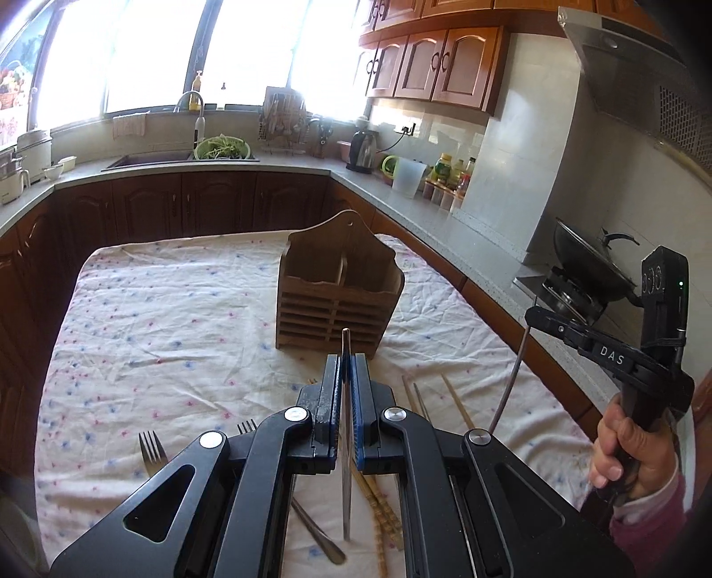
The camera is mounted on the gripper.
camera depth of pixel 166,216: 105.6 cm
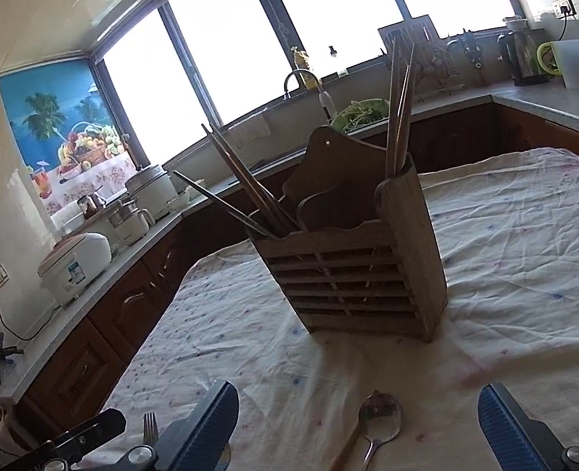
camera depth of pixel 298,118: 179.2 cm
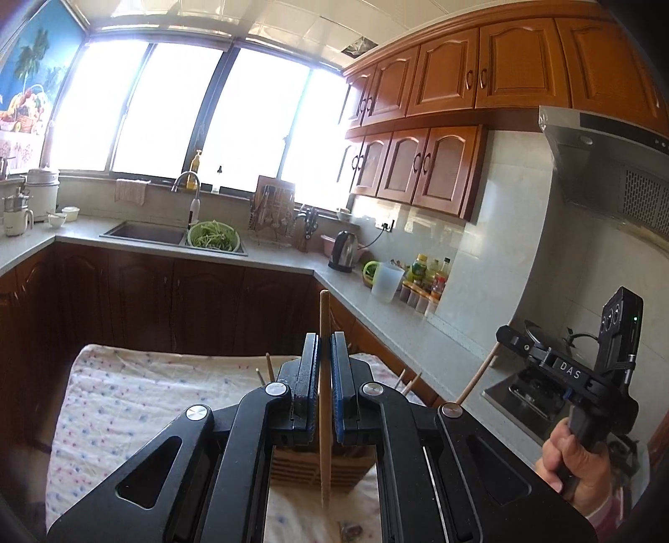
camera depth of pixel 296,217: 164.2 cm
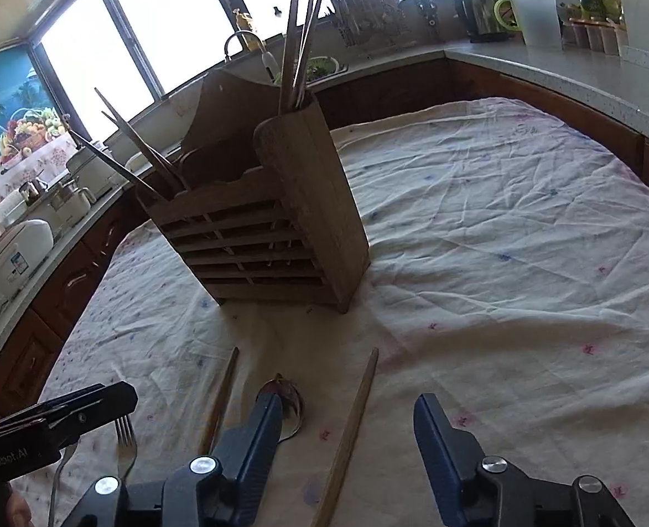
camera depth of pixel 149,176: 25.2 cm
